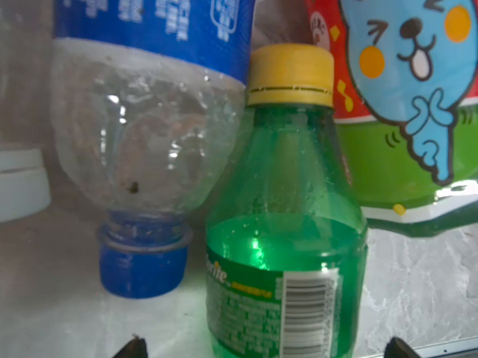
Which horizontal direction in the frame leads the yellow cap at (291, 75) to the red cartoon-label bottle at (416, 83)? right
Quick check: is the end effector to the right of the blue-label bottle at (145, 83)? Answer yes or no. yes
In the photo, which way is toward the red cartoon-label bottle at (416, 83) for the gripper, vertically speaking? up
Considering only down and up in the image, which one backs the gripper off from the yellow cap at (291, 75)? down
